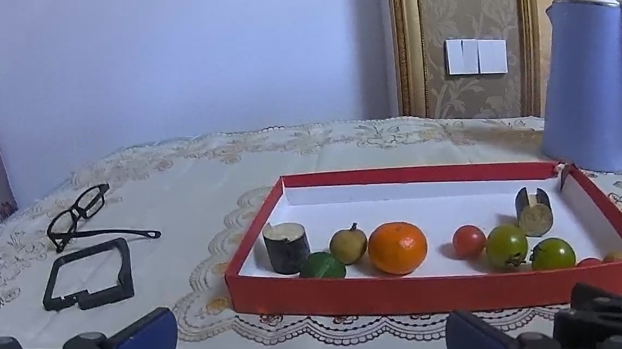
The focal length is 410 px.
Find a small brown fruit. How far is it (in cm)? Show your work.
Pixel: (348, 243)
Edge pixels: (336, 232), (361, 257)
Span in the image = sqrt((361 - 336)**2 + (257 - 232)**2) = 35 px
Physical span ~ 2.8 cm
Depth = focal length * physical span / span in the image = 410 * 2.8 / 35 = 32.8 cm
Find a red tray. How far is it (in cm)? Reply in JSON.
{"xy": [433, 294], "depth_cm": 24.7}
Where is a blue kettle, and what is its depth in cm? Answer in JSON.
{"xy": [592, 86], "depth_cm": 40.3}
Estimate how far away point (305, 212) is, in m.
0.416
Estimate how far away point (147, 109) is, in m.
1.005
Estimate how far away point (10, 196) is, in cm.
105.2
